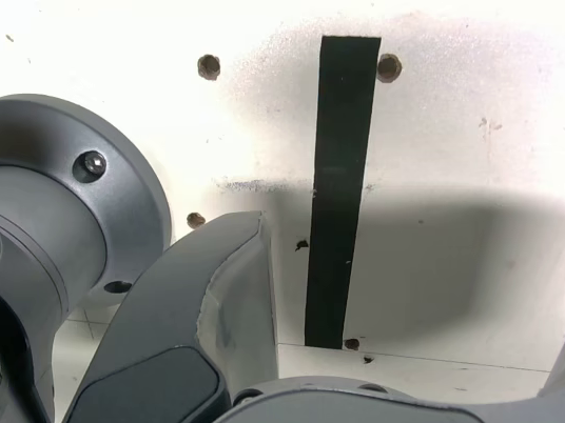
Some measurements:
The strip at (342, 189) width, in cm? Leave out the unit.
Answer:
2.0
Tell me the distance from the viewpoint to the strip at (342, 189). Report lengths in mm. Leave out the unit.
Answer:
171
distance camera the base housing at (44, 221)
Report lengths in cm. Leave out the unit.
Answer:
14.7
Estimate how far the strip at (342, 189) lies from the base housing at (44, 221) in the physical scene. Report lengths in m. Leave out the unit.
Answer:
0.115
